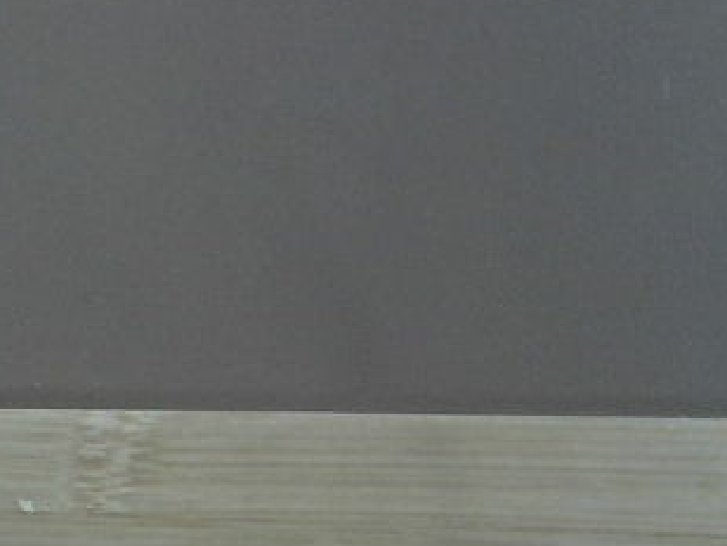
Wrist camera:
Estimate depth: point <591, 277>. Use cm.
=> 22.0
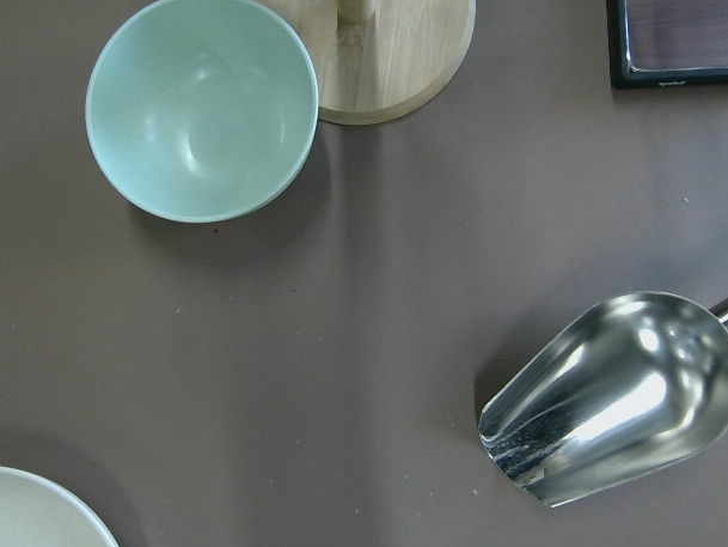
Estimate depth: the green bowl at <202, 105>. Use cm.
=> 35.9
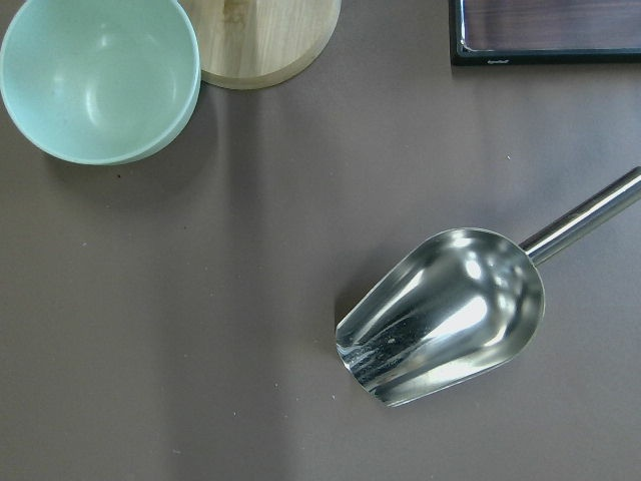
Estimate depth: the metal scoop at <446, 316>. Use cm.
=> 32.2
